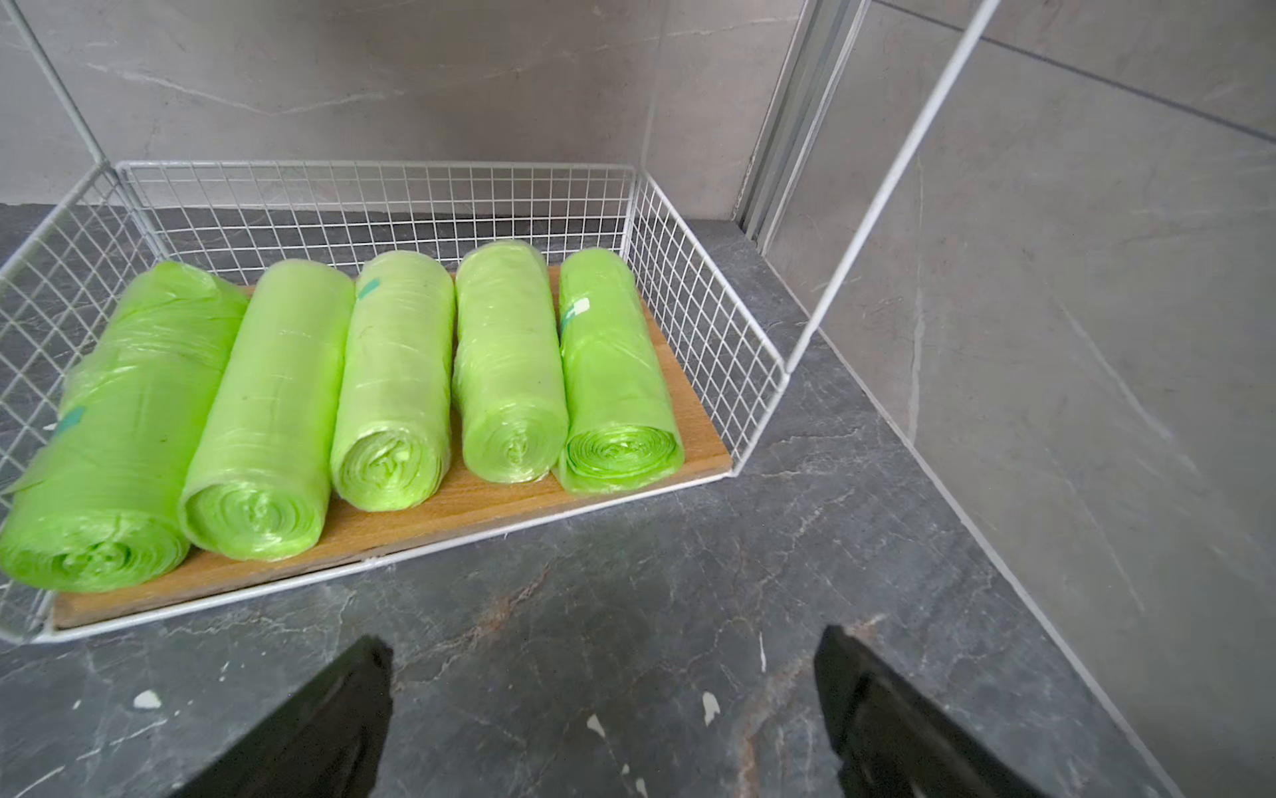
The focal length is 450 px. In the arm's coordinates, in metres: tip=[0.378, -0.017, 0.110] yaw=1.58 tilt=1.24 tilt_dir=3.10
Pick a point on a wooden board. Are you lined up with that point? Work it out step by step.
Wooden board: pixel (472, 505)
Going straight down, the gripper lands at: (576, 748)
Offset right in the picture ≈ -0.056 m
Offset up in the picture ≈ 0.085 m
Picture right, in the arm's axes = (cos(yaw), sin(yaw)) = (cos(1.58), sin(1.58)) = (-0.009, 1.000)
Picture up, in the arm's axes = (-sin(yaw), cos(yaw)) = (-1.000, -0.009)
Move = offset right * picture right + offset up * picture up = -0.056 * (-0.009, 1.000) + 0.085 * (-1.000, -0.009) = (-0.084, -0.057) m
Goal = tip + move = (0.378, -0.017) + (-0.084, -0.057) = (0.294, -0.074) m
Distance to move = sqrt((-0.084)^2 + (-0.057)^2) = 0.102 m
Lined up (within 0.02 m)? 0.102 >= 0.02, so no
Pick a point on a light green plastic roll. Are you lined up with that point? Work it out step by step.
Light green plastic roll: pixel (254, 497)
Going straight down, the gripper lands at: (576, 748)
Offset right in the picture ≈ -0.124 m
Offset up in the picture ≈ 0.058 m
Picture right, in the arm's axes = (cos(yaw), sin(yaw)) = (cos(1.58), sin(1.58)) = (-0.009, 1.000)
Picture up, in the arm's axes = (-sin(yaw), cos(yaw)) = (-1.000, -0.009)
Move = offset right * picture right + offset up * picture up = -0.124 * (-0.009, 1.000) + 0.058 * (-1.000, -0.009) = (-0.057, -0.125) m
Goal = tip + move = (0.378, -0.017) + (-0.057, -0.125) = (0.321, -0.142) m
Distance to move = sqrt((-0.057)^2 + (-0.125)^2) = 0.137 m
Lined up (within 0.02 m)? 0.137 >= 0.02, so no
